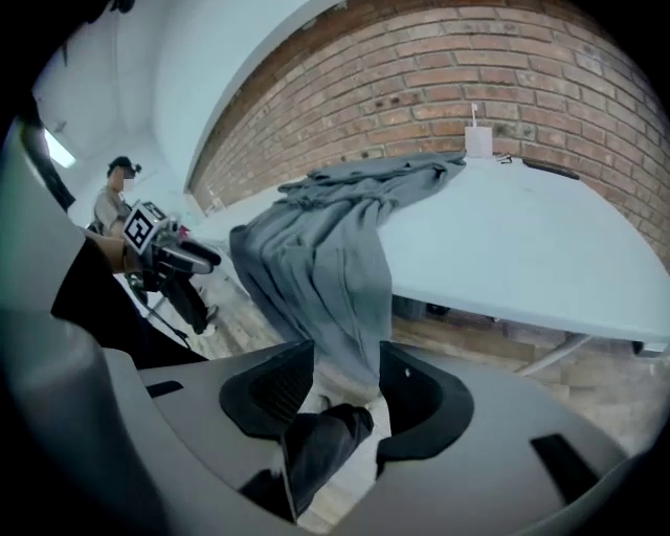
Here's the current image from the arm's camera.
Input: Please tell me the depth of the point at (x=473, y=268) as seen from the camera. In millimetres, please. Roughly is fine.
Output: 95 millimeters
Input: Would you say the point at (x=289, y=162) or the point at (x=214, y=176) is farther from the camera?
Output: the point at (x=214, y=176)
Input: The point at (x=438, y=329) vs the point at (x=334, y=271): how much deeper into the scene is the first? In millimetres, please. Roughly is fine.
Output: 600 millimeters
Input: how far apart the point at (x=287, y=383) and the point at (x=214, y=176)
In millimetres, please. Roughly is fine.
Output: 2162 millimeters
